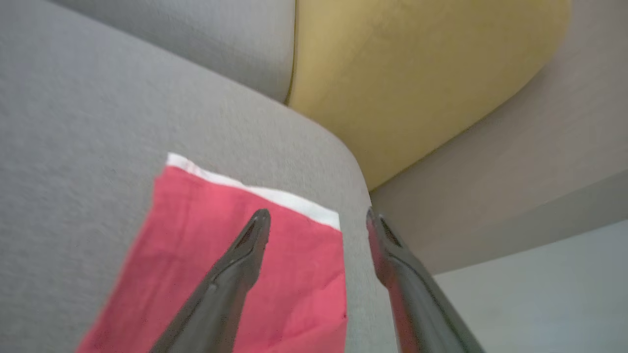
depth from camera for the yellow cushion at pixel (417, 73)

0.356 meters

